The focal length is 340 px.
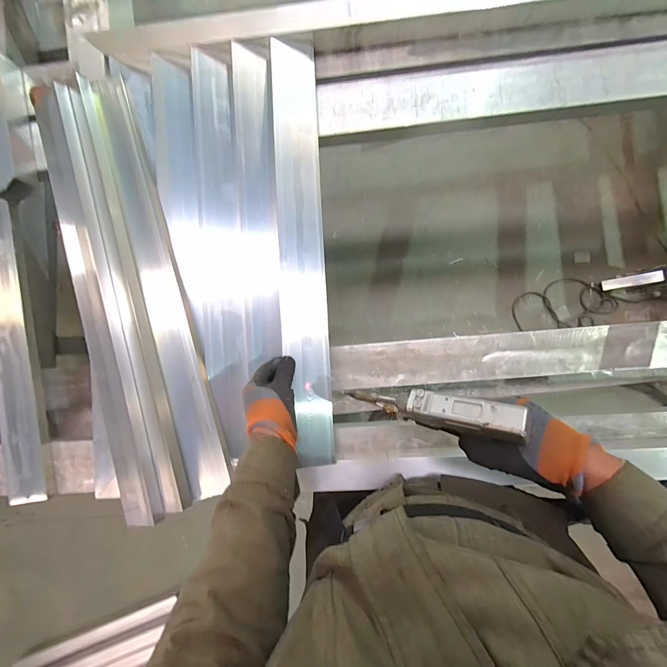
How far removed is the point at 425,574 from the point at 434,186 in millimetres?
1412

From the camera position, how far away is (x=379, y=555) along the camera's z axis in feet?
0.916

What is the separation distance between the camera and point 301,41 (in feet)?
2.041

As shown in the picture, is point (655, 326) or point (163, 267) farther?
point (655, 326)

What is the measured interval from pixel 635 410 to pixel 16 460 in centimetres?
187.7

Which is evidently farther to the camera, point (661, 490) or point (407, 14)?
point (407, 14)

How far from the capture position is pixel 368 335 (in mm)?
1367

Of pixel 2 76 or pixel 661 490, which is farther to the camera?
pixel 2 76

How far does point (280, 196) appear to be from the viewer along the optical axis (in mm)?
592

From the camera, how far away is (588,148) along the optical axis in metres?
1.383

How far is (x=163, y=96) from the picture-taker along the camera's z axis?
63.4 centimetres

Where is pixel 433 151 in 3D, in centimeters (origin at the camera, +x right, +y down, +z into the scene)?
(40.2, -73.2, 136.2)

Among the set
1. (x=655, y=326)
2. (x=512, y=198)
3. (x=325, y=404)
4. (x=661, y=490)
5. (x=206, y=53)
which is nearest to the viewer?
(x=661, y=490)

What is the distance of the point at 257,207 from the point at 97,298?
310 mm

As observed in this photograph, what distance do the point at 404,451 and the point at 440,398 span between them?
22.9cm

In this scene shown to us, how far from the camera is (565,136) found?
1386 millimetres

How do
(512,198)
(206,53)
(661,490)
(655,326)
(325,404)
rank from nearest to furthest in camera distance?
(661,490)
(325,404)
(206,53)
(655,326)
(512,198)

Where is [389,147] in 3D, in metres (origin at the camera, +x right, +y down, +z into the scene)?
(0.222, -0.738, 1.343)

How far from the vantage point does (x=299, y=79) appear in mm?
617

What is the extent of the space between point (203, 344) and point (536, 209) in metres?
1.397

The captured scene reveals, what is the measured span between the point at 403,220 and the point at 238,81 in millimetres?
876

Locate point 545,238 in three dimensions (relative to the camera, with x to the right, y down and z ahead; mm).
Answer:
(846, -378, 1354)

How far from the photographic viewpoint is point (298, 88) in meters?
0.615
